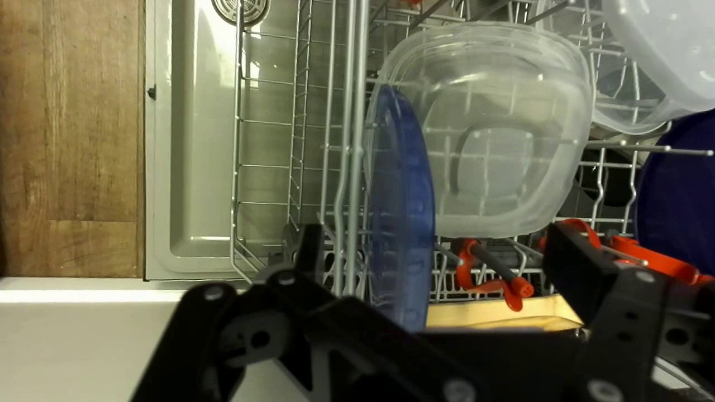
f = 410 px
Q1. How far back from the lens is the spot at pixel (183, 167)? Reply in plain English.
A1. The estimated depth of the spot at pixel (183, 167) from the camera is 25.0 in.

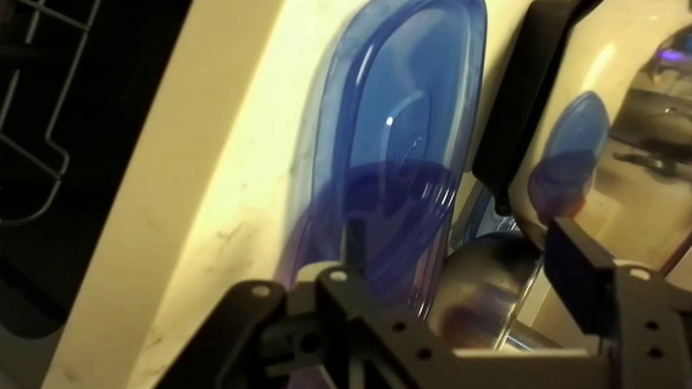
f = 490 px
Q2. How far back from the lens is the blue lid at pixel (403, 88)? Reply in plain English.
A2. The estimated depth of the blue lid at pixel (403, 88) from the camera is 9.7 in.

